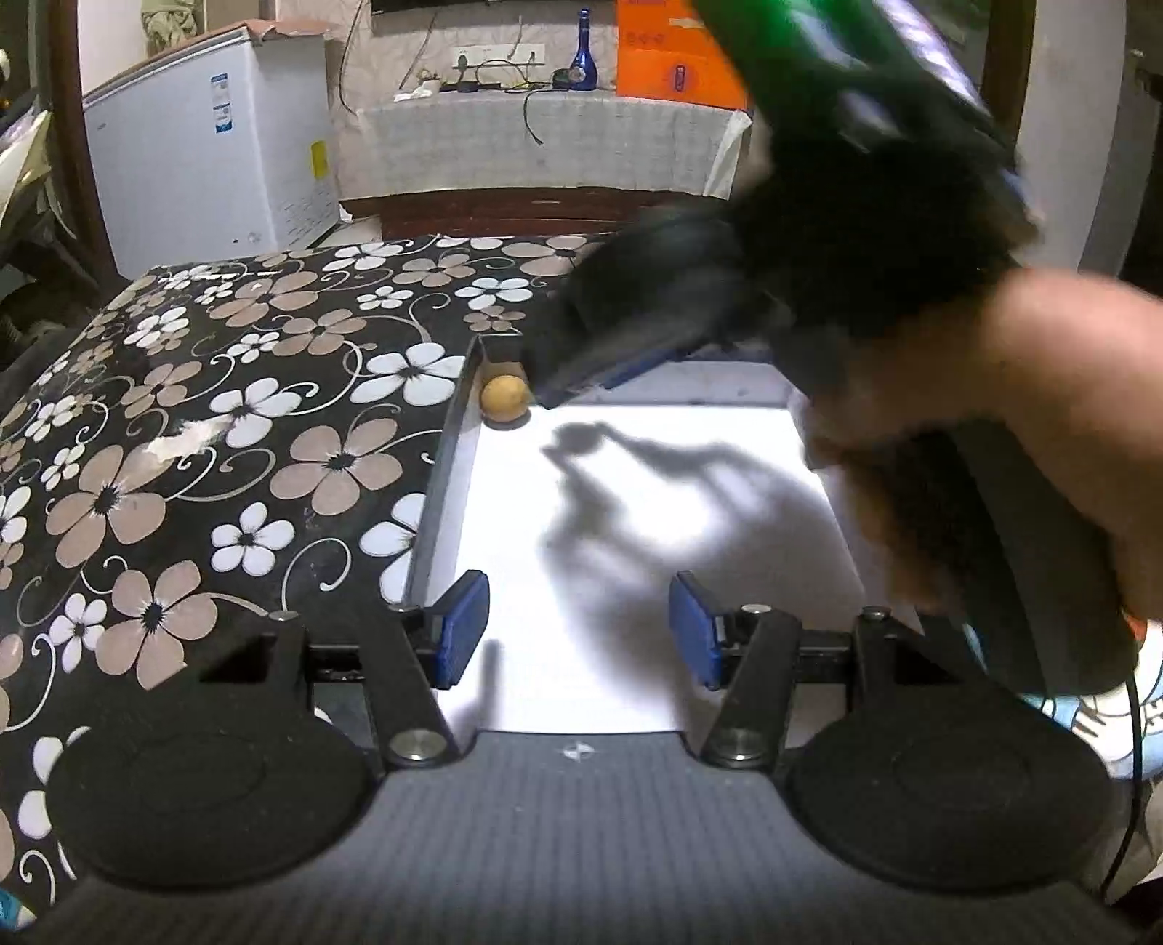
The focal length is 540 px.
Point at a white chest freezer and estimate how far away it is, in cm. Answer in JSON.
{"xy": [208, 142], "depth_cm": 117.1}
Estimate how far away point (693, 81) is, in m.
1.327
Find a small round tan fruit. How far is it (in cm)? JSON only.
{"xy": [506, 395], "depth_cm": 26.2}
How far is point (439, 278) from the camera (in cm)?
41.4
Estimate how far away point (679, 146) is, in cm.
146.1
